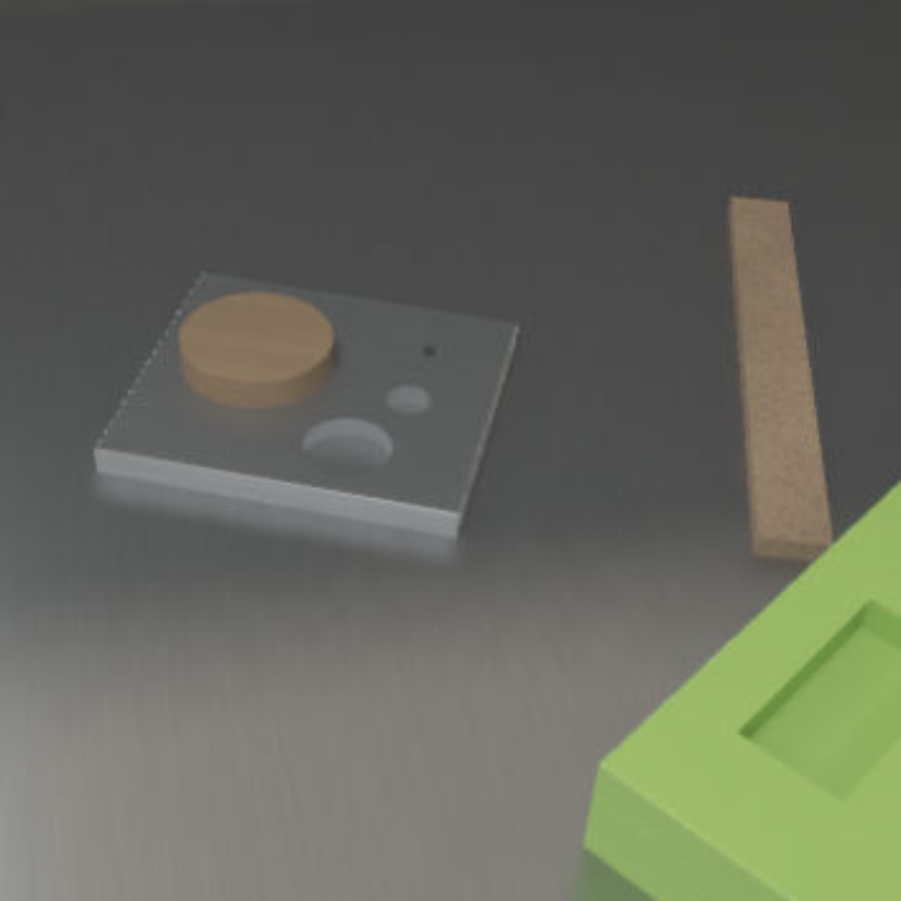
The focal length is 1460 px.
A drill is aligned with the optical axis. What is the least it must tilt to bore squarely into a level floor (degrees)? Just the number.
50
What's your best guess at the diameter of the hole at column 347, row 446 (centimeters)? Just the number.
2.8
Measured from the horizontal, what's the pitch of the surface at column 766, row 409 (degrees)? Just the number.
0
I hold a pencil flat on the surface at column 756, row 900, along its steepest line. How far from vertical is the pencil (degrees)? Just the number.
0
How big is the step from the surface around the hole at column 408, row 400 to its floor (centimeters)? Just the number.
0.7
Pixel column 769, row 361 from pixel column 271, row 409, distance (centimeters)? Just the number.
16.9
